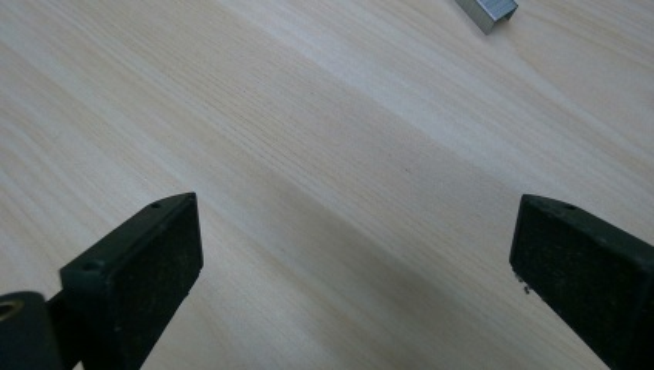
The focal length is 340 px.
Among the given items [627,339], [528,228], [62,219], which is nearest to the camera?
[627,339]

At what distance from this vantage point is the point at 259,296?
0.140 m

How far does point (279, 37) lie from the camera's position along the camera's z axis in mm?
160

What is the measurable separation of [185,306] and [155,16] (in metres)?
0.144

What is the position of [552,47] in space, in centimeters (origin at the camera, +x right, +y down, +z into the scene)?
(9.9, -6.0, 14.5)

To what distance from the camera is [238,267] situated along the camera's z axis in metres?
0.143

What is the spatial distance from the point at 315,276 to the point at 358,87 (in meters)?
0.085

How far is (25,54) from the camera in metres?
0.176

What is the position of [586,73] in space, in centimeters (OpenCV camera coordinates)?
(11.1, -4.7, 14.1)

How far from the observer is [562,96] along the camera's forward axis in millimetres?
141

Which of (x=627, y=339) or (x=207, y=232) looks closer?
(x=627, y=339)

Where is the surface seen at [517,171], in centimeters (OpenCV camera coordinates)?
(7.9, -0.5, 13.7)

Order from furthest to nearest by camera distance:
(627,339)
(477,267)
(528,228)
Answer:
(477,267) → (528,228) → (627,339)

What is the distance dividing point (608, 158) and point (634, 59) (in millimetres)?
45

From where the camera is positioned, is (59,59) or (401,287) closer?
(401,287)

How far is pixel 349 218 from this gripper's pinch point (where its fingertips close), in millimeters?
30

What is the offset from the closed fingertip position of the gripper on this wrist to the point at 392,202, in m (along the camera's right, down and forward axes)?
(0.019, 0.001, 0.029)

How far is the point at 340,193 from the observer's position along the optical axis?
0.473 ft

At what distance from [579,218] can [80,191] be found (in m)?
0.192

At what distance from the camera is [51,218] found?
158 mm

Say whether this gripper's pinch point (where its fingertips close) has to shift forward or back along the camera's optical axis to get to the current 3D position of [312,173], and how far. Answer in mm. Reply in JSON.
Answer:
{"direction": "forward", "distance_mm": 34}

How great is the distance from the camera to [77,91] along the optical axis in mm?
168

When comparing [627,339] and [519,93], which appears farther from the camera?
[519,93]

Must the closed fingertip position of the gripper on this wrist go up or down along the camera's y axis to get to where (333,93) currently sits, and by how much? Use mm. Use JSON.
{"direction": "up", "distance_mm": 48}

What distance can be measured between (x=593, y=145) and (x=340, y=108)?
106 mm

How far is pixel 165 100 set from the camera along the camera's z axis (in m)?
0.161

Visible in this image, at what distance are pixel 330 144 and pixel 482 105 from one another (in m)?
0.067
